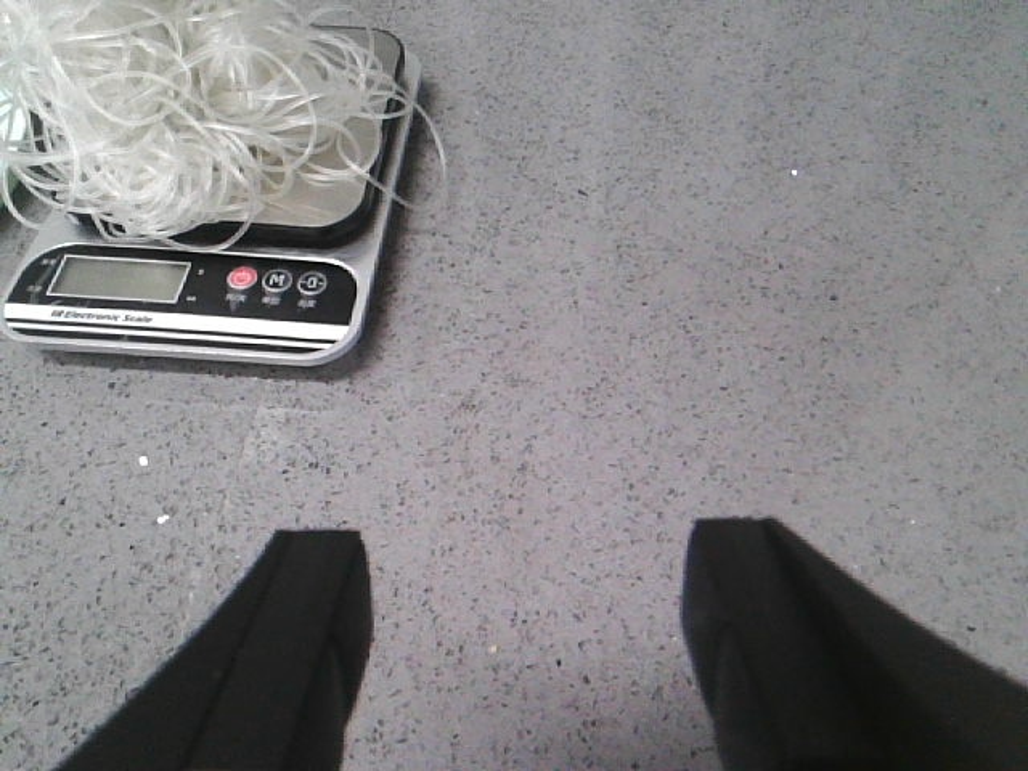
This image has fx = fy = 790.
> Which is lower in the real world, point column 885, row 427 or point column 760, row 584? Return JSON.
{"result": "point column 885, row 427"}
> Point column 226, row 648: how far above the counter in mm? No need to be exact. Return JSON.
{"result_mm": 187}
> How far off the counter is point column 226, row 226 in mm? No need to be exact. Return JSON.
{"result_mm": 30}
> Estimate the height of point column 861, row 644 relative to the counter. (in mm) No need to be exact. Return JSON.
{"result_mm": 192}
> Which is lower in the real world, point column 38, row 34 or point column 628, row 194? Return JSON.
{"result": "point column 628, row 194"}
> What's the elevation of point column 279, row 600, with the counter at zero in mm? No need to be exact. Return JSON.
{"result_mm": 181}
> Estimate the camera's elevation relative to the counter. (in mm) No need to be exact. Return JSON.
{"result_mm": 271}
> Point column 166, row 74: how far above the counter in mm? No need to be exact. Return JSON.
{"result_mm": 83}
